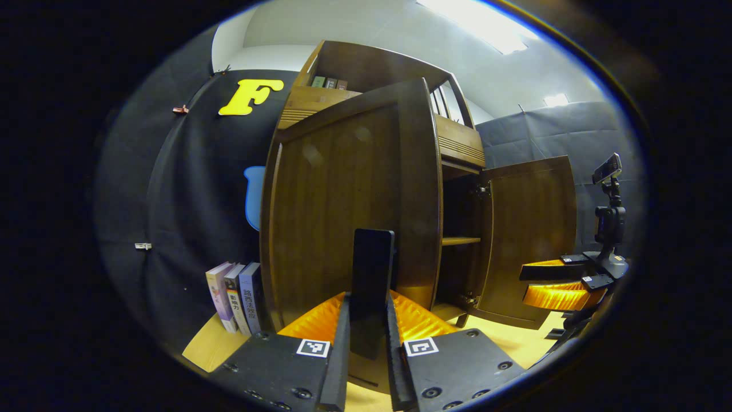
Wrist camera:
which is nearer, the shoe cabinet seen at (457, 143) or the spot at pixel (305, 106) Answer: The spot at pixel (305, 106).
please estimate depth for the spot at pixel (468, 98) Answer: ~1710 mm.
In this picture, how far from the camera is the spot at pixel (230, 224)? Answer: ~590 mm.
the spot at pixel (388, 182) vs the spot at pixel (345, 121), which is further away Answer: The spot at pixel (345, 121).
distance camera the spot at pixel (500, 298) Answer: ~350 mm.
